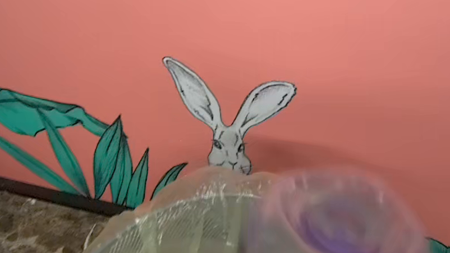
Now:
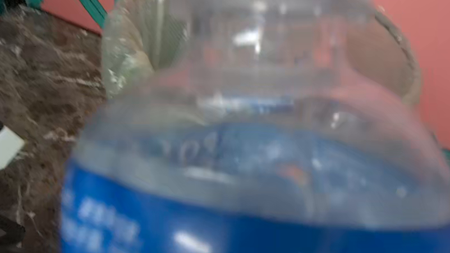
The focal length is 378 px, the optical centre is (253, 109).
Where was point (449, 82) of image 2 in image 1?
out of view
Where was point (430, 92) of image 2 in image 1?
[440, 212]
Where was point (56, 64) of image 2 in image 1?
out of view
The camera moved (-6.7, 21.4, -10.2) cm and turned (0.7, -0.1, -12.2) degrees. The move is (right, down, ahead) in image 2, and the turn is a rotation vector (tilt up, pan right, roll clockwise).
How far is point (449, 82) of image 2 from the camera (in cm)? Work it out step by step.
Match in image 1: out of view, so can't triangulate
Estimated depth ≈ 59.6 cm
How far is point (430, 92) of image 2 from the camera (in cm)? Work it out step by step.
Match in image 1: (440, 212)
Lens distortion: small, but non-square pixels can throw off triangulation
Estimated depth ≈ 61.5 cm
